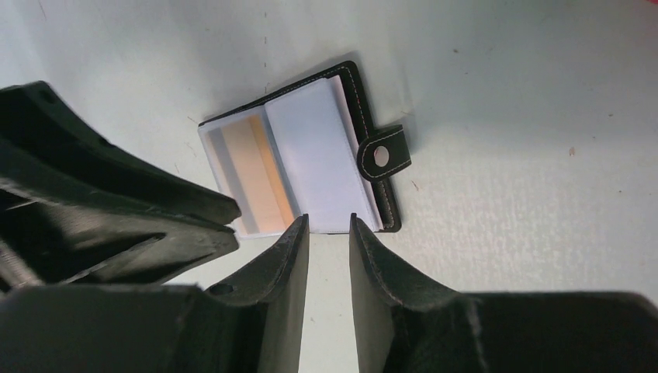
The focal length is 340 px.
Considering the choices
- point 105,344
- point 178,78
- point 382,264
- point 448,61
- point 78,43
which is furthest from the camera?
point 78,43

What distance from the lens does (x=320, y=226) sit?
23.2cm

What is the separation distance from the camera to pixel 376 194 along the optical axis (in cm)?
19.9

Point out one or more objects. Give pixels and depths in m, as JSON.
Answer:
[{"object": "pale bluish-white credit card", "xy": [314, 155], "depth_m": 0.209}]

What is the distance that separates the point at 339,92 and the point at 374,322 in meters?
0.143

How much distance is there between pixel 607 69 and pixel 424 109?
7.5cm

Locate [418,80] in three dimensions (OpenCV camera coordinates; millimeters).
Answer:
(44, -54, 170)

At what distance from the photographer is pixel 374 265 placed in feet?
0.297

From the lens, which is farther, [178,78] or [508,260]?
[178,78]

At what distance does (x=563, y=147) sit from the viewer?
0.146m

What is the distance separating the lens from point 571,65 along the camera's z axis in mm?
134

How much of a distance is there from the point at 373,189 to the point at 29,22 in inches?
18.96

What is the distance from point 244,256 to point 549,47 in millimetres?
283

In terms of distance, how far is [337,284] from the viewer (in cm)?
26.0

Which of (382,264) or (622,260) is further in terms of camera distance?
(622,260)

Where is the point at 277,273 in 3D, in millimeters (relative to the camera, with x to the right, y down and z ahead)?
(-14, 22, 84)

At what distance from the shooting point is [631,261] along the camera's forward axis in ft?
0.481

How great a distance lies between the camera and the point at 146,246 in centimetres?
16.0
